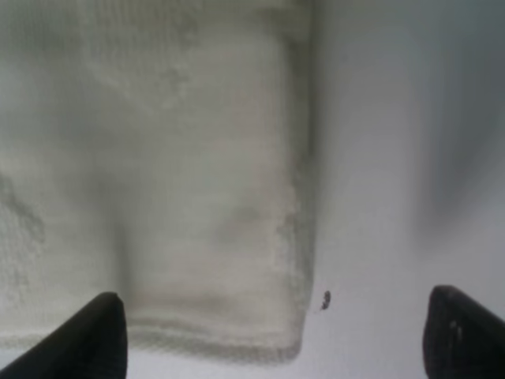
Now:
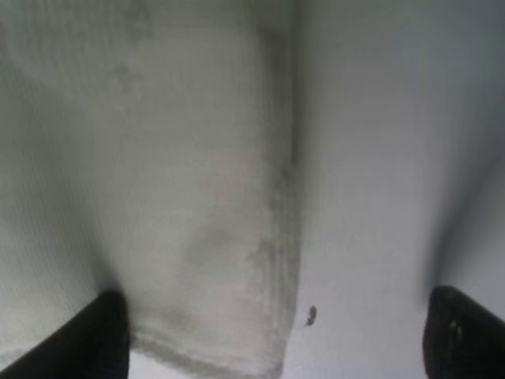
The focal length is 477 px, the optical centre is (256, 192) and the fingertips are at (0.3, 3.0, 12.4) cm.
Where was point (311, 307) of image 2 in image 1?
[326, 292]
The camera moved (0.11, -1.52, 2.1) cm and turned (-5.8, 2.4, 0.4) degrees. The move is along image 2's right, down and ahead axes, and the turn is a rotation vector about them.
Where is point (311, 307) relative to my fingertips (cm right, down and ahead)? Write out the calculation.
In image 1: (326, 292)
Lens distortion: small
Without the rotation = (326, 292) rotated by (5.8, -2.4, -0.4) degrees = (305, 242)
Shift in y = 242 − 307 = -65 px
Pixels from centre = 242 − 192 = 50 px
Depth = (focal length × move down − pixels from centre × move ahead) ÷ shift = (477 × (-1.52) − 50 × 2.1) ÷ (-65) = (-725.04 − 105) ÷ (-65) = -830.04 ÷ (-65) = 12.8 cm
Right of the camera = (x − centre x) × depth ÷ focal length = (311 − 256) × 12.8 ÷ 477 = 1.5 cm
Down from the camera = (y − centre y) × depth ÷ focal length = (307 − 192) × 12.8 ÷ 477 = 3.1 cm
From the fingertips = (right, down, depth) − fingertips = (1.5, 3.1, 12.8) − (0.3, 3.0, 12.4) = (1.2, 0.1, 0.4) cm
Between the fingers? yes
